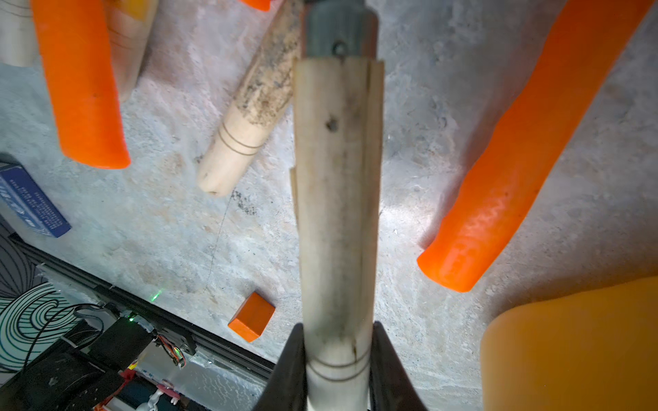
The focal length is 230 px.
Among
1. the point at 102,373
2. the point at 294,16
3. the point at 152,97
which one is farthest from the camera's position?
the point at 102,373

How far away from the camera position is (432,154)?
0.114m

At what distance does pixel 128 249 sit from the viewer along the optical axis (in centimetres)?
29.2

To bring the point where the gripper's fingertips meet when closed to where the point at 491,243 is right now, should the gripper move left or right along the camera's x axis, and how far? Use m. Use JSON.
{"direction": "right", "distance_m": 0.072}

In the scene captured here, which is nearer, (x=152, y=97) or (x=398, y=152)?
(x=398, y=152)

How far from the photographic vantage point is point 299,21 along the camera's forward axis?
8.5 centimetres

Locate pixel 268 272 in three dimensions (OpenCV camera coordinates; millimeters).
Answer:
(-62, 60, 214)

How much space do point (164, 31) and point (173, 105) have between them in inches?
1.54

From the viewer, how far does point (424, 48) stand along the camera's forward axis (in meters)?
0.093

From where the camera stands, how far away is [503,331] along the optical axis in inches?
5.18

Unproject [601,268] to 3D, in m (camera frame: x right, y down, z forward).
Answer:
(0.133, 0.030, 0.115)

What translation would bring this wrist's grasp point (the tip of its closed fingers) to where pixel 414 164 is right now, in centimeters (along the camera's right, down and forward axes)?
(4.0, -6.9, 2.4)

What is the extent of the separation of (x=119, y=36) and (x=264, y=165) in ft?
0.289

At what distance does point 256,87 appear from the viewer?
10.1 centimetres

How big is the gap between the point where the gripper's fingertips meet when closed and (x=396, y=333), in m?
0.128

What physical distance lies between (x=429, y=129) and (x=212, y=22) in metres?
0.118

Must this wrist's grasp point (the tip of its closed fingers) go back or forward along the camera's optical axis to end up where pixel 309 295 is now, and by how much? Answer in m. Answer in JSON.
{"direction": "back", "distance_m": 0.033}

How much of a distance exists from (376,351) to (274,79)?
4.03 inches

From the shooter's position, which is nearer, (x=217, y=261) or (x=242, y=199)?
(x=242, y=199)

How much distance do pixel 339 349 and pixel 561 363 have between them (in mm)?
115

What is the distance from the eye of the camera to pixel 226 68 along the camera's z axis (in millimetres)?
125

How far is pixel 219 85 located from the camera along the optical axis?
0.132m

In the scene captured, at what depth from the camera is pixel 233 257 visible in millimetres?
221

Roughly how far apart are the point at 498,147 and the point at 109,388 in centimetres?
53.9

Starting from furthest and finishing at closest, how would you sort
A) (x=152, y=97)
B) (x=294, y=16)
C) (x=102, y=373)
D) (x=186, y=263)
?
(x=102, y=373) > (x=186, y=263) > (x=152, y=97) > (x=294, y=16)

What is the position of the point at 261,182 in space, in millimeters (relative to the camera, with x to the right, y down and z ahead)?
(-51, -13, 160)

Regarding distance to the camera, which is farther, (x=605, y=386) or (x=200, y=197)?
(x=200, y=197)
